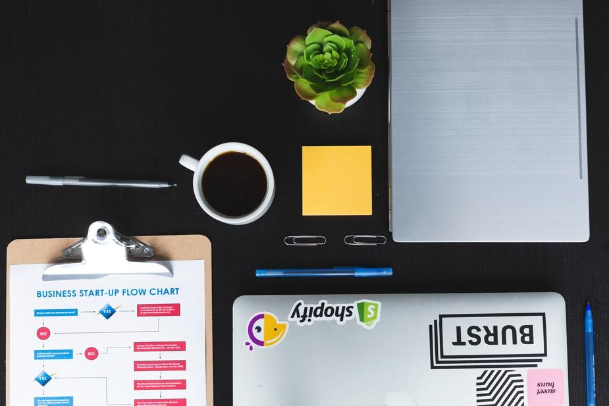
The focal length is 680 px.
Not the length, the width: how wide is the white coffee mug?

Just about 8.3 cm.

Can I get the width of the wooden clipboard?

It measures about 22.6 cm.

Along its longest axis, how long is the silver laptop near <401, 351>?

It comes to about 35.4 cm.

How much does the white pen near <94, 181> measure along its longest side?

16.4 cm end to end.

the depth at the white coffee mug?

It's 70.1 cm away.

